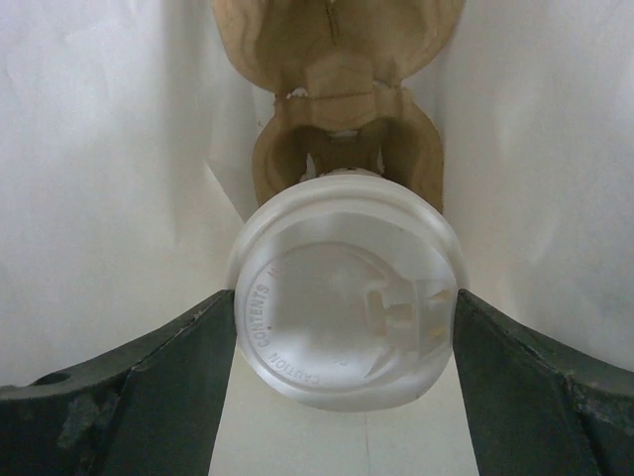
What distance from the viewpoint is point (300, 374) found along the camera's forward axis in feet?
0.496

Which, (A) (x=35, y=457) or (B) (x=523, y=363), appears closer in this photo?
(A) (x=35, y=457)

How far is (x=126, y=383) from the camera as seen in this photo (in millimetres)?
76

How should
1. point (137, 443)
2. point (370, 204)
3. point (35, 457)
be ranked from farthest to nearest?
point (370, 204) → point (137, 443) → point (35, 457)

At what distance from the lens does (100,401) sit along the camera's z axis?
0.068 m

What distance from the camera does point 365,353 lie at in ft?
0.487

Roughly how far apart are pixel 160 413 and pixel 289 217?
2.73 inches

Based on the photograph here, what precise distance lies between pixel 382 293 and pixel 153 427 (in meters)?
0.081

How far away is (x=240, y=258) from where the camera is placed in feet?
0.472

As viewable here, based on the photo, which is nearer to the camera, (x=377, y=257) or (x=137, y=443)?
(x=137, y=443)

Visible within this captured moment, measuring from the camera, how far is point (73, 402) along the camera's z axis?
0.062m

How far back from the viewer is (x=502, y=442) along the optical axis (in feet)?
0.310

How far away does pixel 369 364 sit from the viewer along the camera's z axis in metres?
0.149

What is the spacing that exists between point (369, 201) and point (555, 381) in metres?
0.078

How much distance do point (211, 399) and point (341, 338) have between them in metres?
0.049

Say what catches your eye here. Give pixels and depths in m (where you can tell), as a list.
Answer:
- takeout coffee [349, 297]: 0.145 m
- pulp tray [349, 138]

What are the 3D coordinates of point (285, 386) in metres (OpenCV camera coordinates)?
(-0.011, 0.052, 0.152)

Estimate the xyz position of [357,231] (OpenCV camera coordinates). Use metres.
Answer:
(0.013, -0.002, 0.137)
